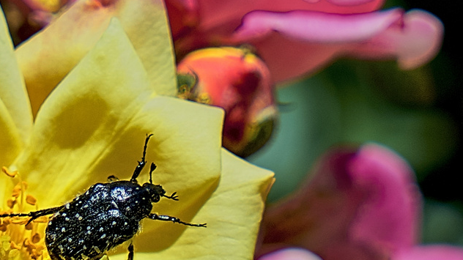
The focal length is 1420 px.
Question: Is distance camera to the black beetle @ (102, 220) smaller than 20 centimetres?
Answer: Yes.

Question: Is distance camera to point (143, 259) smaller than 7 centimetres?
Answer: No.

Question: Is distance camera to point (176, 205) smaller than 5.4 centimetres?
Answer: No.

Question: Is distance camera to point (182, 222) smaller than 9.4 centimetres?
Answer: No.

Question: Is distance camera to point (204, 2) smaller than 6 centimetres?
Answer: No.

